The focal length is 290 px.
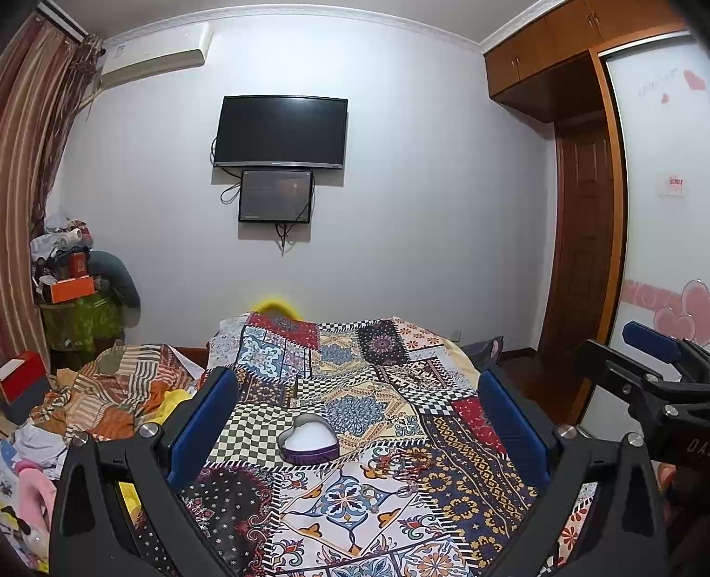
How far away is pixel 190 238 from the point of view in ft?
4.658

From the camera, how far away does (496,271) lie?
6.135 feet

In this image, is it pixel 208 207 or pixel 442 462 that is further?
pixel 208 207

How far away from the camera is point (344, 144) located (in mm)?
1439

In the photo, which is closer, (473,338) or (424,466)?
(424,466)

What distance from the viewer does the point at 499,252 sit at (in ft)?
6.040

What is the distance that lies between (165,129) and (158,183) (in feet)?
1.128

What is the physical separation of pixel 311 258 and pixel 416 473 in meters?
1.376

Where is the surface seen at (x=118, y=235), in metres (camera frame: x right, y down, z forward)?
(-1.457, -0.326, 1.289)

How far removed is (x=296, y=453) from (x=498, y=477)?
304 mm

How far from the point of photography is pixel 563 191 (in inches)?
66.97

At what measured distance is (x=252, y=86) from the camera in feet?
4.277

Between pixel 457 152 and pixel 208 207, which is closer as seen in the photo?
pixel 208 207

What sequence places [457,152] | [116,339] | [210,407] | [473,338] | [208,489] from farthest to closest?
[473,338] → [457,152] → [116,339] → [208,489] → [210,407]

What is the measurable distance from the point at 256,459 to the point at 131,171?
70.04 inches

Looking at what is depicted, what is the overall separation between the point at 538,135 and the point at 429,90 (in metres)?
1.037

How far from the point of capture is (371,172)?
1559 mm

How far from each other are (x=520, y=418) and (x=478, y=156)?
2.012m

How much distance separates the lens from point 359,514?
0.844 ft

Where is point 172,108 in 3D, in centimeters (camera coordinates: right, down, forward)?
(-111.5, -109.8, 121.8)

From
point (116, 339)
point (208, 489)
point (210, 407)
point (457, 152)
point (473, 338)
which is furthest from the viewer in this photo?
point (473, 338)

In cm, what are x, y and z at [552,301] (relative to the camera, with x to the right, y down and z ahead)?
(155.5, 10.5, 187.2)

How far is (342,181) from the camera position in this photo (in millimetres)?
1539
